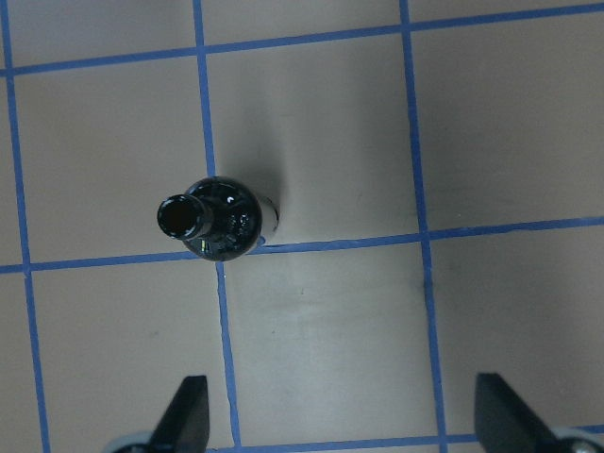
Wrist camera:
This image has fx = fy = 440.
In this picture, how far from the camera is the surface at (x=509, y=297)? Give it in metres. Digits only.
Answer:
0.50
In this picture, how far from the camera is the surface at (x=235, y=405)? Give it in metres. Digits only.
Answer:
0.52
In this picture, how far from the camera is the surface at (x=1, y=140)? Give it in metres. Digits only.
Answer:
0.53
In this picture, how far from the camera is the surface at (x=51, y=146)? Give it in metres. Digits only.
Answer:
0.52
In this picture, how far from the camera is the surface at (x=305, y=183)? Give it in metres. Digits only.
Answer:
0.51
